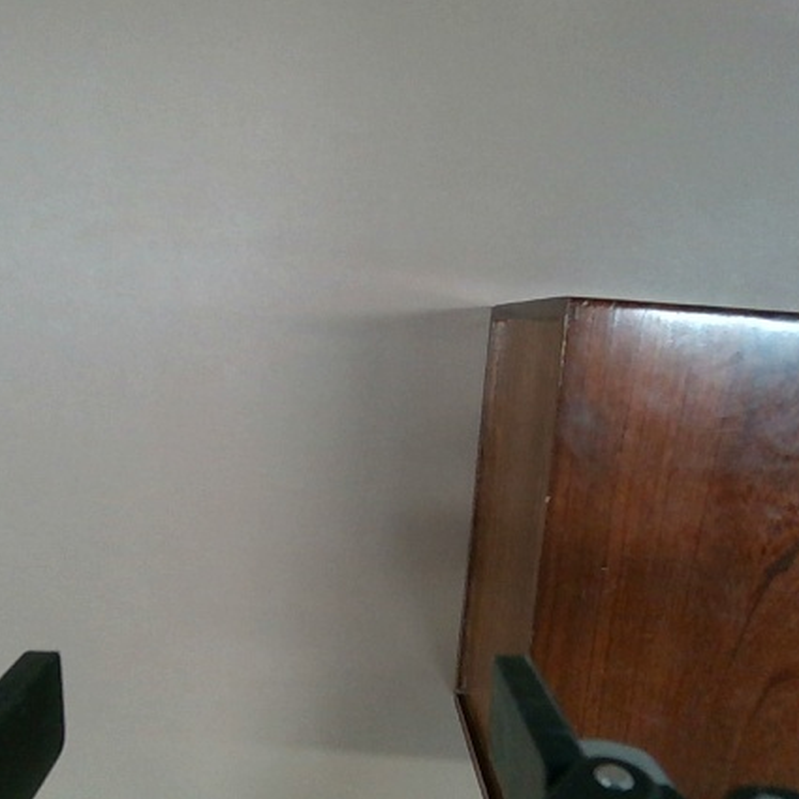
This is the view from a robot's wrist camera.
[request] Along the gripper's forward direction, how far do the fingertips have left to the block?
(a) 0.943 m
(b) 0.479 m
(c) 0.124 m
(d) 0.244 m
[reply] (d)
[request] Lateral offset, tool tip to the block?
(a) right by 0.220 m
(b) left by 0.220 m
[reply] (a)
